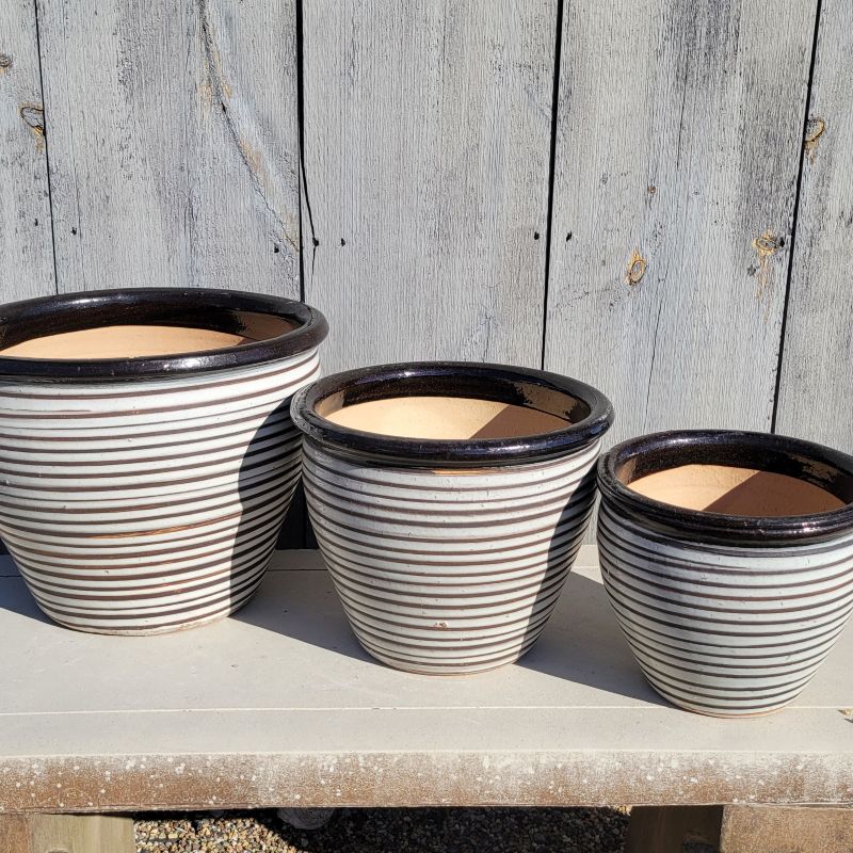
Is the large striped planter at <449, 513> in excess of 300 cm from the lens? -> No.
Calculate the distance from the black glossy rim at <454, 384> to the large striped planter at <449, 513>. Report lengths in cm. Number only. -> 23.5
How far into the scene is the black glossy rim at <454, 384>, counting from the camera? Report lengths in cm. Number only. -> 147.5
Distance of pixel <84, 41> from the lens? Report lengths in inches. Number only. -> 58.8
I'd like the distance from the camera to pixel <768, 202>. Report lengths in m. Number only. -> 1.559
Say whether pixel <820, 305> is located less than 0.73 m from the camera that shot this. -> No.
